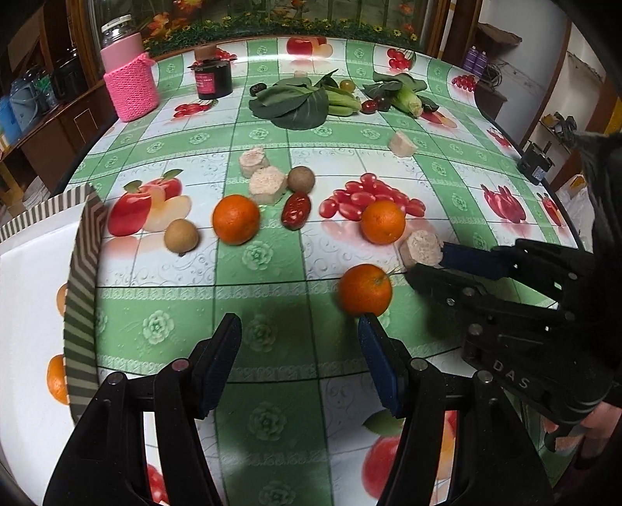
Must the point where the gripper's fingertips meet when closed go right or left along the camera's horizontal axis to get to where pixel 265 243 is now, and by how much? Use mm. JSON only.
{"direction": "left", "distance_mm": 23}

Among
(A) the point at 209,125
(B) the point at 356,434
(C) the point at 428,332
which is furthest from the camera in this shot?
(A) the point at 209,125

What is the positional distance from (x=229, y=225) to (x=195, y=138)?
0.528 ft

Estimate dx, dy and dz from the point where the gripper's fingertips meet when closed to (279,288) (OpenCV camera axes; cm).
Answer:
(-1.2, -1.5, 1.6)

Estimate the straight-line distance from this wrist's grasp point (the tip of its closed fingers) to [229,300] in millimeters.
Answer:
44

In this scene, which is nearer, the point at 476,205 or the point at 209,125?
the point at 476,205

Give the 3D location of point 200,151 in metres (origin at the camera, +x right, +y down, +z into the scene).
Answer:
(-0.102, -0.106, 0.215)

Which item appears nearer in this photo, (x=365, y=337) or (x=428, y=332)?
(x=365, y=337)

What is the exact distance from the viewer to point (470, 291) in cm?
10.0

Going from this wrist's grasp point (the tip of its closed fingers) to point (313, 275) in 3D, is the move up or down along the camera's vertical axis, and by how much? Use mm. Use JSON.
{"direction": "up", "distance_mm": 22}

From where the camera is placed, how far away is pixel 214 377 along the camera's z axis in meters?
0.08

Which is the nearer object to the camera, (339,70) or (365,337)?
(365,337)

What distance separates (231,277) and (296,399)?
84mm

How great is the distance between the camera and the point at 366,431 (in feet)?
0.33

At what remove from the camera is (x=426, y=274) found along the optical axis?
131 millimetres

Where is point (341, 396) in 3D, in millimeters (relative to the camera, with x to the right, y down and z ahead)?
(23, 77, 113)

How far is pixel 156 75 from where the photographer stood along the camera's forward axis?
0.33 metres

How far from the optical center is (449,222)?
0.602ft

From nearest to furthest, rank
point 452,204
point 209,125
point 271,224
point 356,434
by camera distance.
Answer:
point 356,434 → point 271,224 → point 452,204 → point 209,125

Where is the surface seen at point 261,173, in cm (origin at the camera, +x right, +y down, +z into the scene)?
(-2.9, -6.3, 17.4)

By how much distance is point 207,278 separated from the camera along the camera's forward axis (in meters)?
0.15

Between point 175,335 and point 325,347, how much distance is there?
0.295 feet

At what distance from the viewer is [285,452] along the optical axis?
9.4cm

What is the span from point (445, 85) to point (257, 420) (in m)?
0.66

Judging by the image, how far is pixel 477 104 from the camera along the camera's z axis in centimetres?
38.4

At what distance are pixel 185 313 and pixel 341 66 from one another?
1.609ft
